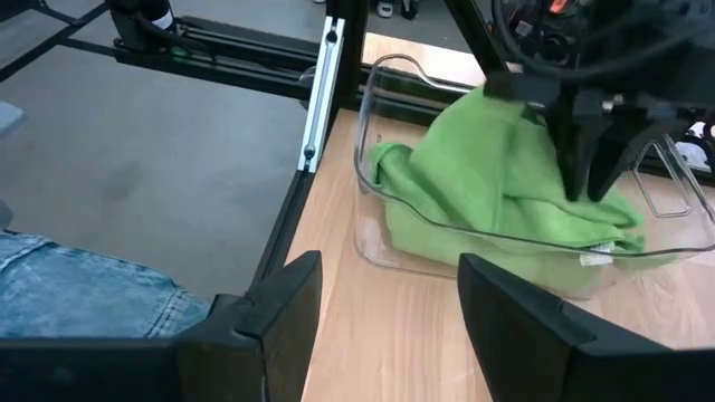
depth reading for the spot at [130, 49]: 16.7in
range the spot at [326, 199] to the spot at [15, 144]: 66.5in
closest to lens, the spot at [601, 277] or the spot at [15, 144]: the spot at [601, 277]
